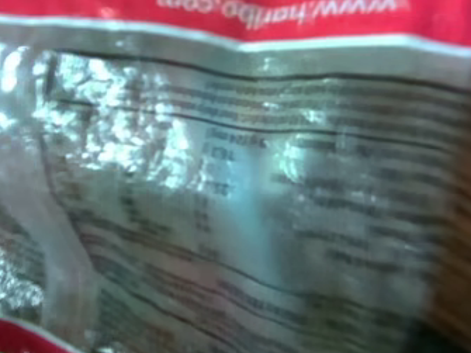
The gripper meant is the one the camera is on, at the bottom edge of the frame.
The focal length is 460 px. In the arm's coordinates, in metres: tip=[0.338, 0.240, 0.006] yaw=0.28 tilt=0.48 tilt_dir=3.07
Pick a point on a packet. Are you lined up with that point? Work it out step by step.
Packet: pixel (152, 104)
Spot straight below the gripper: (225, 294)
Offset right in the picture ≈ 0.002 m
Offset up in the picture ≈ 0.050 m
Picture right, in the arm's axes = (cos(yaw), sin(yaw)) = (cos(0.28), sin(0.28)) = (0.961, 0.276)
Picture up, in the arm's axes = (-sin(yaw), cos(yaw)) = (-0.276, 0.961)
Move = offset right × picture right + offset up × picture up = 0.002 × (0.961, 0.276) + 0.050 × (-0.276, 0.961) = (-0.012, 0.049) m
Target = tip + move = (0.338, 0.240) + (-0.012, 0.049) = (0.326, 0.289) m
Length of the move = √((-0.012)² + 0.049²) = 0.050 m
Lined up (within 0.02 m)? 0.050 ≥ 0.02, so no
